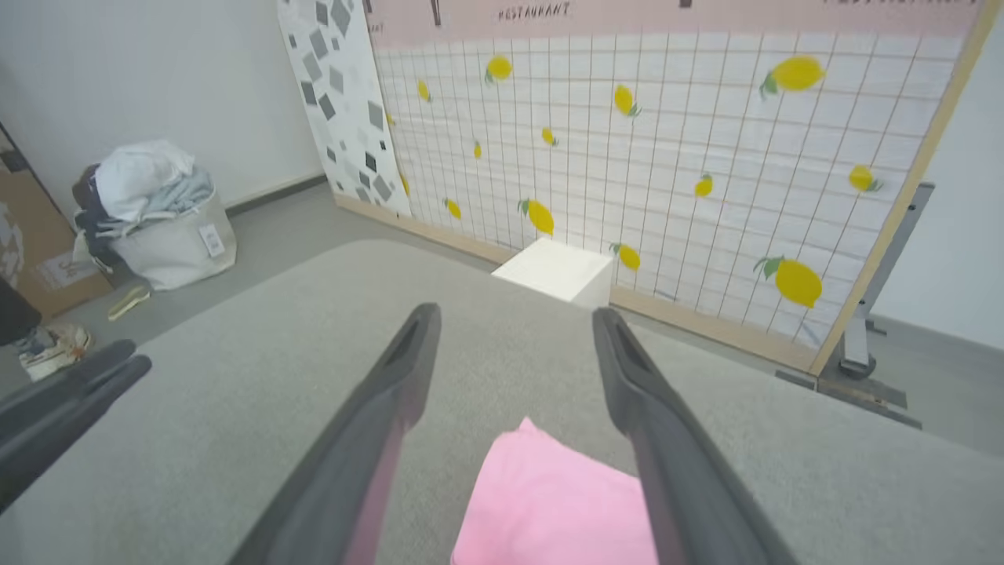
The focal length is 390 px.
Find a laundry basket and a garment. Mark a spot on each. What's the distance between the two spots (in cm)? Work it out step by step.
Laundry basket: pixel (179, 252), depth ≈ 132.5 cm
Garment: pixel (147, 165), depth ≈ 126.2 cm
Offset across the image ≈ 29.4 cm
Depth offset = 132.5 − 126.2 = 6.3 cm
Total distance = √(offset across the image² + depth offset²) = √(29.4² + 6.3²) = 30.1 cm
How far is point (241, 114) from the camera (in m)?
1.688
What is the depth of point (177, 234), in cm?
129.5
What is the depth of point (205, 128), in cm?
160.4
